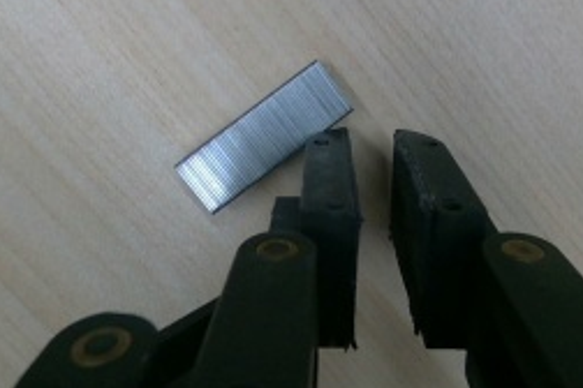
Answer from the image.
[request] the grey ribbed staple strip, width
[reply] about 12 mm
[request] Report the longest visible dimension of the grey ribbed staple strip.
[reply] about 37 mm
